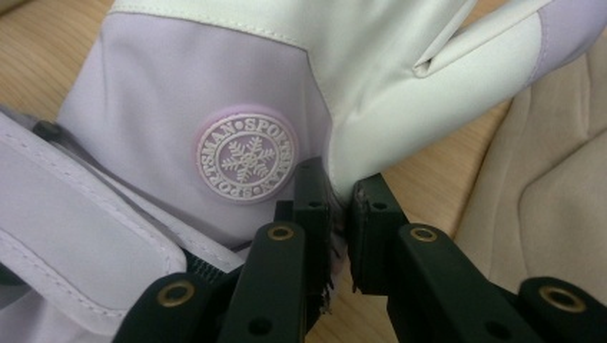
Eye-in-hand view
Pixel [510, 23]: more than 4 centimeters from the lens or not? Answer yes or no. yes
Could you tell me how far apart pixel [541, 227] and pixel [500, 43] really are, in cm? 9.9 centimeters
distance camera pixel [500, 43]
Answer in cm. Close to 8.5 centimeters.
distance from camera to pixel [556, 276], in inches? It's 5.2 inches away.
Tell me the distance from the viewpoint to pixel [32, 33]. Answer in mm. Depth: 202 millimeters.
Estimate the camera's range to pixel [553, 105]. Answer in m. 0.172 meters or so.
